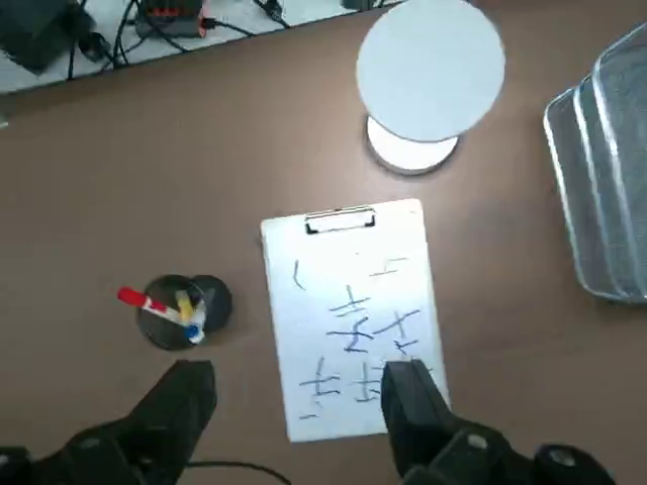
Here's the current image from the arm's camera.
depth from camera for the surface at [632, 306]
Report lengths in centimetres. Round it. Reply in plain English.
The surface at [632, 306] is at a depth of 51 cm.
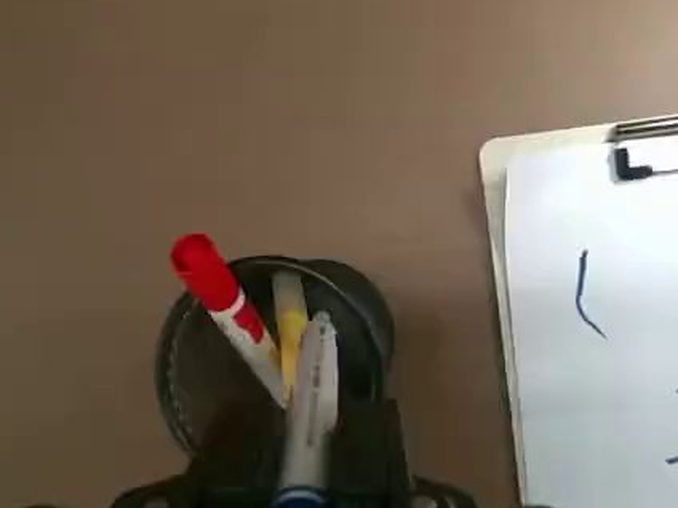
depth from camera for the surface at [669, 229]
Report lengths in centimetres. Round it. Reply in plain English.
The surface at [669, 229] is at a depth of 30 cm.
